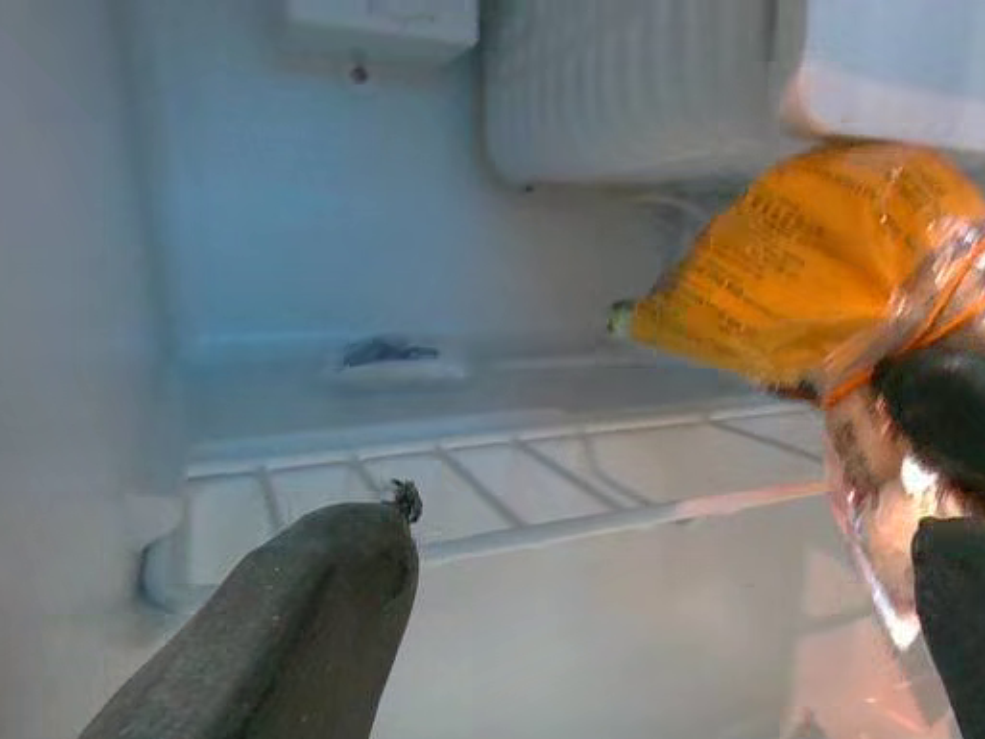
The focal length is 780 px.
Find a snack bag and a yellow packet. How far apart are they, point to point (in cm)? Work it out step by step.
Snack bag: at (861, 254), depth ≈ 16.1 cm
Yellow packet: at (797, 269), depth ≈ 16.8 cm
Offset in the image plane ≈ 1.2 cm
Depth offset = 16.8 - 16.1 = 0.7 cm
Straight-line distance = √(offset in the image plane² + depth offset²) = √(1.2² + 0.7²) = 1.4 cm
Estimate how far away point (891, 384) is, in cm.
16.4
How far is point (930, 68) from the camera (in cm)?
19.8
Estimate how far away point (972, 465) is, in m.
0.153
